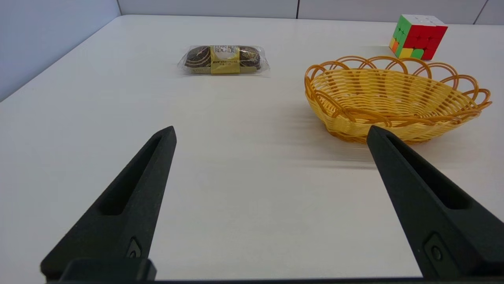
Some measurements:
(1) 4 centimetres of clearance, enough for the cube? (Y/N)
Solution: N.
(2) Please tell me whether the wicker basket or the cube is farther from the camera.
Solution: The cube.
